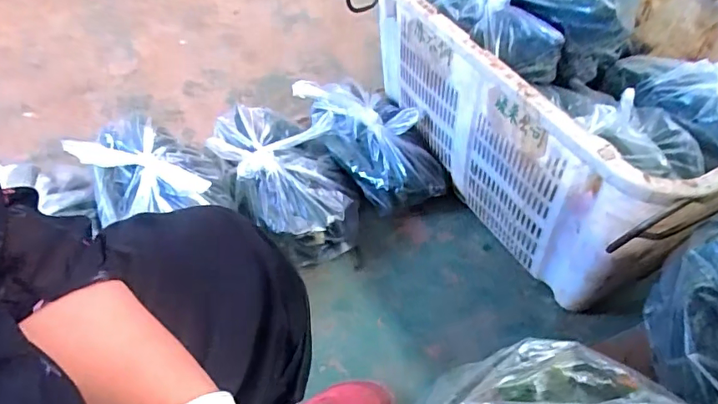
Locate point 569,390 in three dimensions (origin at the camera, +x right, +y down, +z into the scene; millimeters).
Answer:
(188, 168, 451)

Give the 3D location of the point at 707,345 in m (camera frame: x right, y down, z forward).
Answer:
(0.336, 0.139, 0.488)

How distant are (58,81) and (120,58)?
0.513 ft

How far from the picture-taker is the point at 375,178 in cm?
93.6

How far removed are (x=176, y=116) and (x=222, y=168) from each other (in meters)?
0.31

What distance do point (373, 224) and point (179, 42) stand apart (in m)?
0.77

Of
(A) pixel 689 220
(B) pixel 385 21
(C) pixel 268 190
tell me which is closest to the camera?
(A) pixel 689 220

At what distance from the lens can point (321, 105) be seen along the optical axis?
102.4 cm

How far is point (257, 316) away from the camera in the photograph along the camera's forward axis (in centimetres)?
37.8

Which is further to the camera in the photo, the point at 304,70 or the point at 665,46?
the point at 304,70

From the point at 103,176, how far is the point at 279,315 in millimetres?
582

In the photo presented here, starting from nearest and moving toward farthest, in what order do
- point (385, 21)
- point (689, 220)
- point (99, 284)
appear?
point (99, 284), point (689, 220), point (385, 21)

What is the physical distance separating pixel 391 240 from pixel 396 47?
364 mm

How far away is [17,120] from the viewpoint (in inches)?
46.52

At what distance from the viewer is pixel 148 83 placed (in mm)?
1234

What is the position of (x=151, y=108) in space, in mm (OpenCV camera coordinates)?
(-483, -219, 1178)

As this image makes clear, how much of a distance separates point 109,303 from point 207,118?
86.3 centimetres

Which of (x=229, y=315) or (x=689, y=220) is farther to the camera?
(x=689, y=220)

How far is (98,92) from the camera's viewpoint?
121.9 cm

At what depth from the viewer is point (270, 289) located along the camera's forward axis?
379mm

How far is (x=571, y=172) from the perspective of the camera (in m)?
0.65

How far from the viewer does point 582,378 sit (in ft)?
1.48
